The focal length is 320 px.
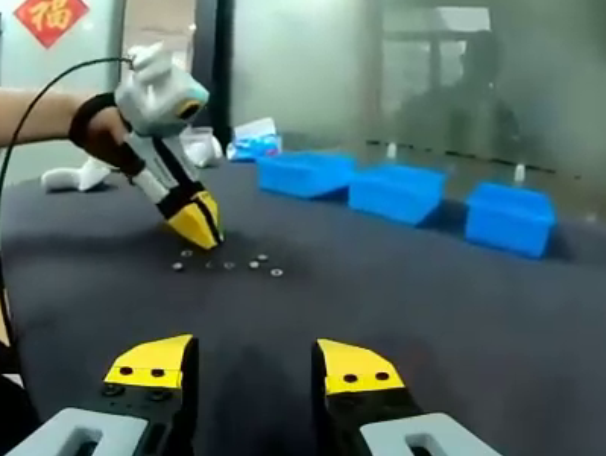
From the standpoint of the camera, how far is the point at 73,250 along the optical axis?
0.266 meters

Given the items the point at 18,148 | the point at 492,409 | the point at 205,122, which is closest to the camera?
the point at 492,409

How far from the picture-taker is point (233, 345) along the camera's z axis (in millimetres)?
183

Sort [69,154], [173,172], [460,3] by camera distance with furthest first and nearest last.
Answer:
[69,154], [460,3], [173,172]

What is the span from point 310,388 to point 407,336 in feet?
0.262

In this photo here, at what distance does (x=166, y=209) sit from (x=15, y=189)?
0.458 metres

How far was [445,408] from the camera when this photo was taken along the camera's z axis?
0.140 metres

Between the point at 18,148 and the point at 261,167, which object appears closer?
the point at 261,167

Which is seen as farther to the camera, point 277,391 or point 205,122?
point 205,122

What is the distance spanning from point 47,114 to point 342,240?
1.126 feet

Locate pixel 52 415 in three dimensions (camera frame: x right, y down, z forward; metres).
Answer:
(-0.113, 0.097, 0.100)

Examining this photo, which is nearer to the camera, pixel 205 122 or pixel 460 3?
pixel 460 3

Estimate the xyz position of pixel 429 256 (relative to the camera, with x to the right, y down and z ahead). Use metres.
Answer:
(0.135, 0.032, 0.325)

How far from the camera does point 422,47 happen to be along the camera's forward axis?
571 millimetres

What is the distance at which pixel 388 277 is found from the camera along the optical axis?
0.280 m

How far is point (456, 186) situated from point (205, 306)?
0.579m

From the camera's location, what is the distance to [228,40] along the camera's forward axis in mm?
881

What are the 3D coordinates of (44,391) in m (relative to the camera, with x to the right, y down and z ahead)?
(-0.127, 0.092, 0.111)

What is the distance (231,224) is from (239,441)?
29.0 centimetres

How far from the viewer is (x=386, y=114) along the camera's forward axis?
0.671 m

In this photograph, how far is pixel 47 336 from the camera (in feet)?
0.490

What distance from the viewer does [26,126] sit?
22.0 centimetres

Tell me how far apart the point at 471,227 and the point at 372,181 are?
14.8cm
